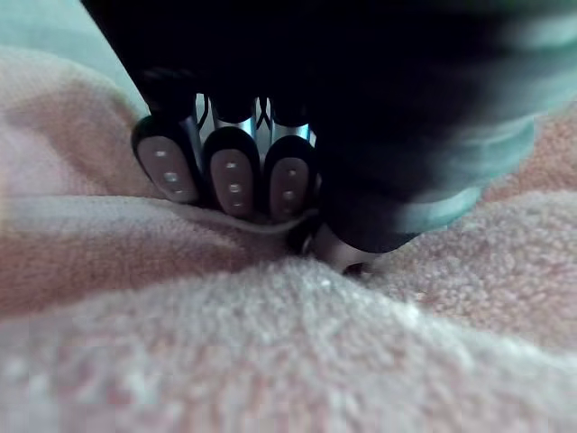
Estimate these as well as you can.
Between pixel (144, 298) and pixel (81, 67), the lens is nearest to pixel (144, 298).
The depth of pixel (164, 374) is 6.8 centimeters.
The range from the camera to pixel (119, 142) is 12.2 centimeters.
The estimated depth of pixel (331, 344) from the camera is 7.8 centimeters.
Pixel (59, 331) is at a depth of 7.6 centimeters.
Judging by eye, pixel (412, 354) is 7.8 centimeters from the camera.
Between pixel (164, 374) and pixel (331, 344), the distance is 4.4 centimeters.
